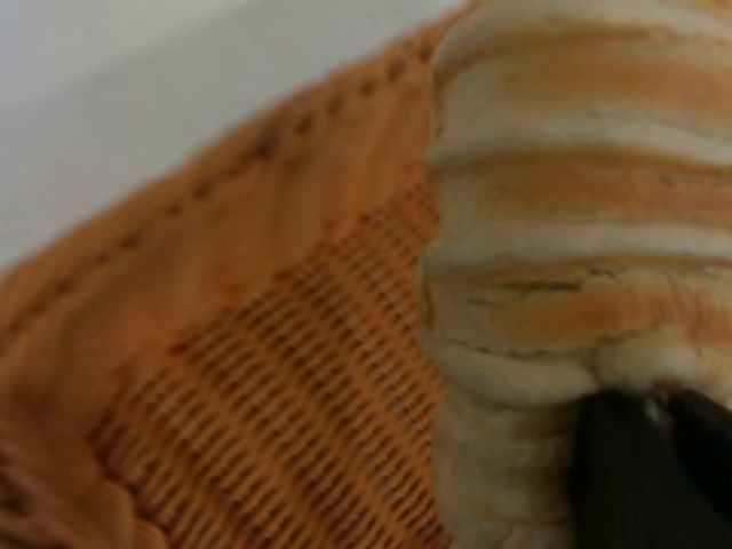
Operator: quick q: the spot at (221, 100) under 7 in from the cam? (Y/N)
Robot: N.
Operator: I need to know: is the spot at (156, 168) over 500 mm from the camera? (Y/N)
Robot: N.
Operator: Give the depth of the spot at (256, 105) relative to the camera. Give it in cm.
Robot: 30.4 cm.
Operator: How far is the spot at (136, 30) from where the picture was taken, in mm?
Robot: 285 mm.
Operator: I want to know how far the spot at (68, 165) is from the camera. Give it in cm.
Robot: 26.0 cm.
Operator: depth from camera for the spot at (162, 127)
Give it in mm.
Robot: 281 mm.
